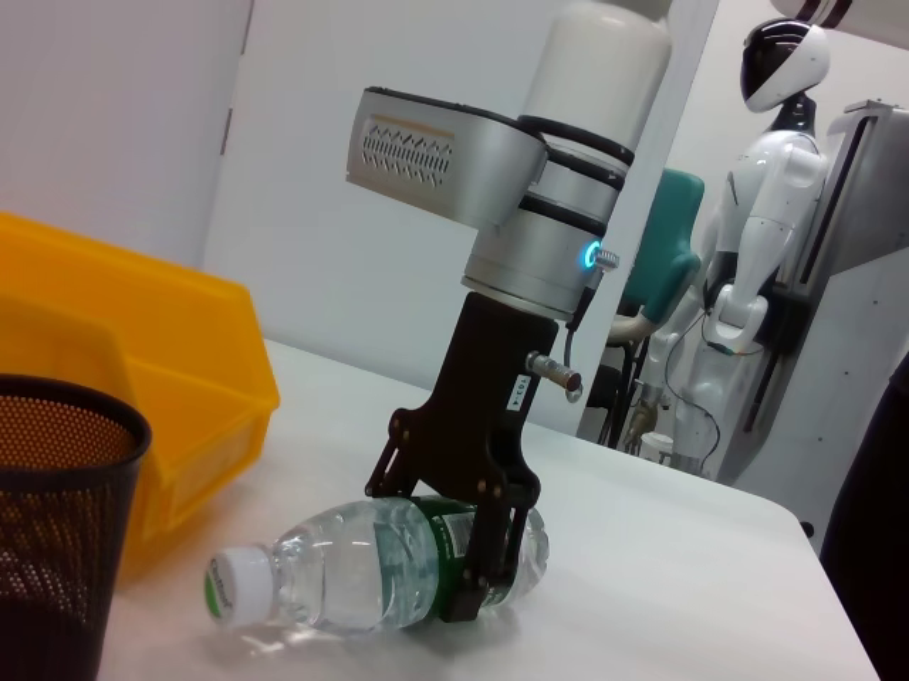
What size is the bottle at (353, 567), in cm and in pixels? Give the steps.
Actual size: about 11.7 cm
Edges: (205, 588), (464, 553)
Size in the image = sqrt((464 - 205)^2 + (588 - 553)^2) = 261 px
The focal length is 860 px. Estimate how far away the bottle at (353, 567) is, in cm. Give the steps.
Distance = focal length * actual size / size in the image = 860 * 11.7 / 261 = 38.6 cm
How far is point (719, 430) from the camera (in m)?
1.802
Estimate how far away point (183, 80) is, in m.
0.726
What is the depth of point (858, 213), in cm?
180.0
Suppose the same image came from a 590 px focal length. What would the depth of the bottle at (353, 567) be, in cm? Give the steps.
Distance = focal length * actual size / size in the image = 590 * 11.7 / 261 = 26.4 cm
